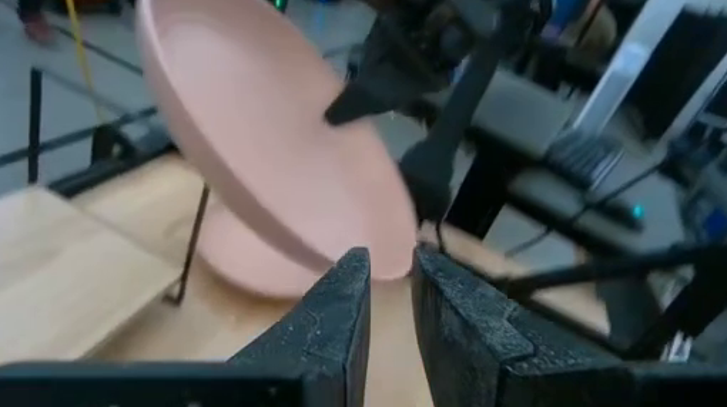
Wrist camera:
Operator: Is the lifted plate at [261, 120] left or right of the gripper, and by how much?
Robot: left 2.5 inches
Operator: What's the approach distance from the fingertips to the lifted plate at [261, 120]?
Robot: 7.0 inches
